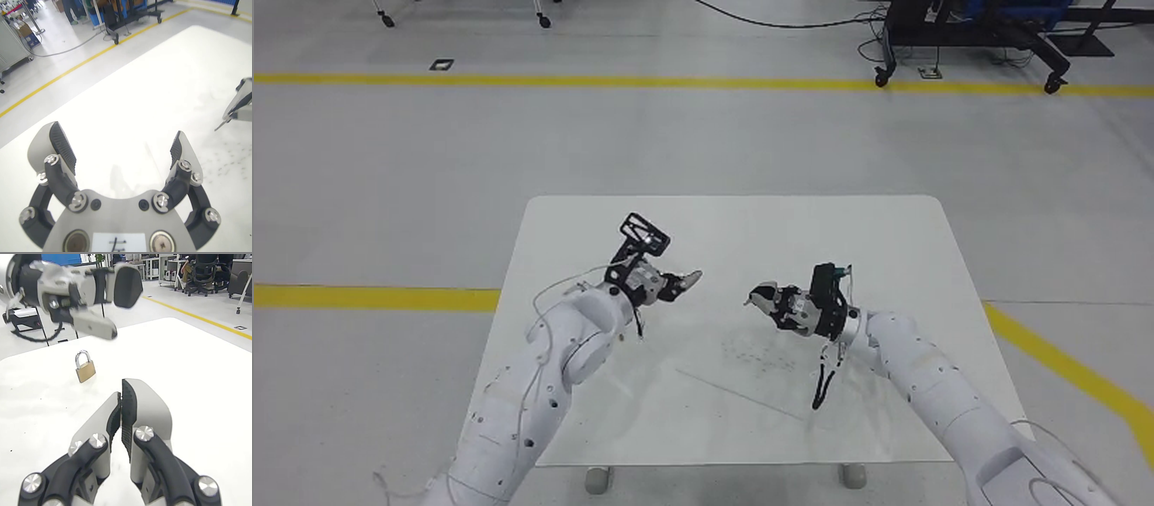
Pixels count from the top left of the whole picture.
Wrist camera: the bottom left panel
farther object (the padlock located at (86,369) | the white worktop located at (246,426)) ... the padlock
the spot at (96,366) depth (from camera) ... 0.441 m
the spot at (213,292) behind the spot at (4,389) (depth) ... 4.224 m
the spot at (90,323) or the spot at (206,321) nearer camera ... the spot at (90,323)
